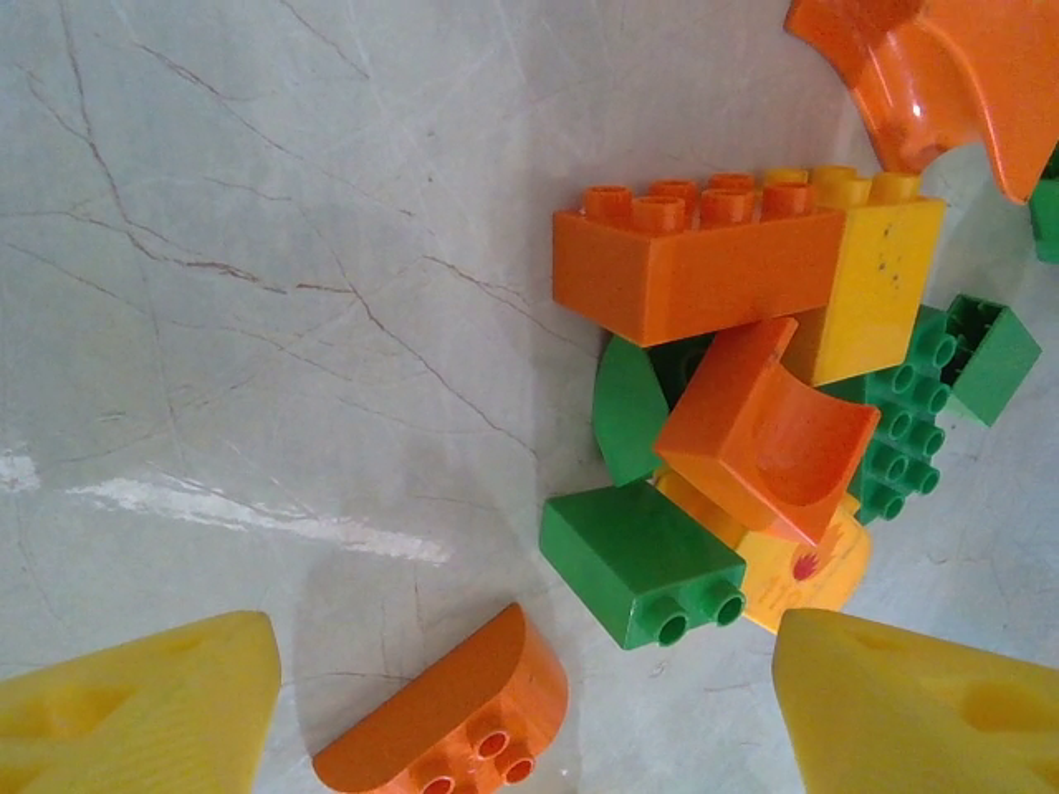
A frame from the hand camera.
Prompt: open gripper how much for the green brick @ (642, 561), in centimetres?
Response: 4 centimetres.

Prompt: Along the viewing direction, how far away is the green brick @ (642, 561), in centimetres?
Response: 14 centimetres.

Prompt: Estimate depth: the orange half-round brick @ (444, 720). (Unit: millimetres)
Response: 153 millimetres.

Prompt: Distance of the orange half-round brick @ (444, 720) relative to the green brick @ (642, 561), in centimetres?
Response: 6 centimetres.

